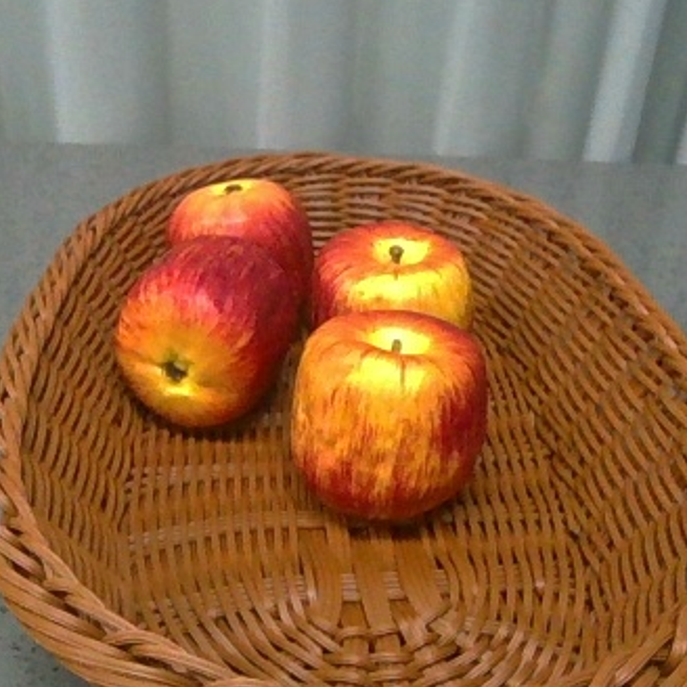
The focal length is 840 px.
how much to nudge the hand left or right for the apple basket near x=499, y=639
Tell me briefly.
6.4 cm to the right, approximately.
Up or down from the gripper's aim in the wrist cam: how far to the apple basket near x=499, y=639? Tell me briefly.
Approximately 13.9 cm down.
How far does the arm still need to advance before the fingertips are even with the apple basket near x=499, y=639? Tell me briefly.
8.7 cm forward.
